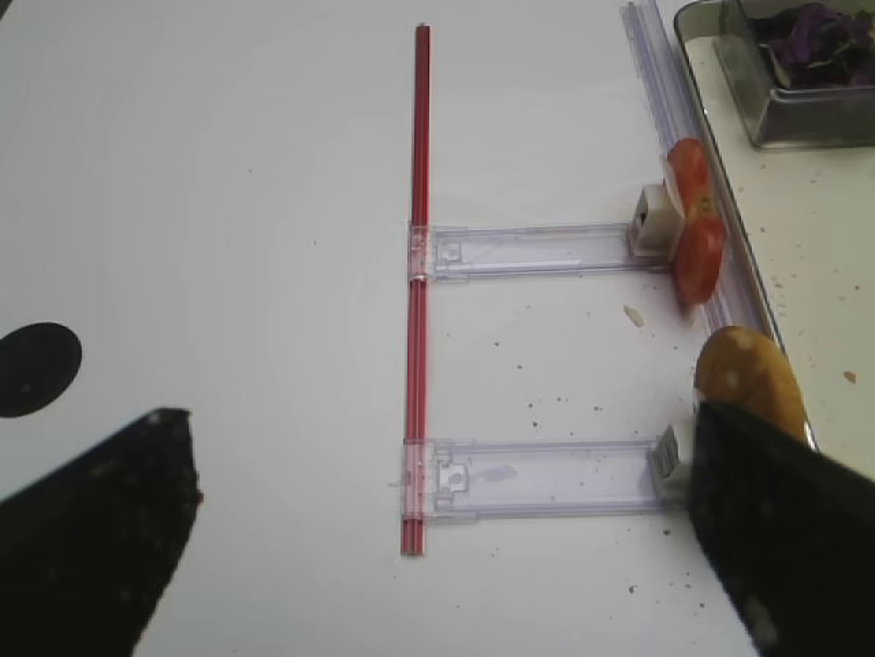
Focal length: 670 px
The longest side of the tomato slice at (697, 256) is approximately 2 in.
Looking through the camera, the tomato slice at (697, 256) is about 14 in away.
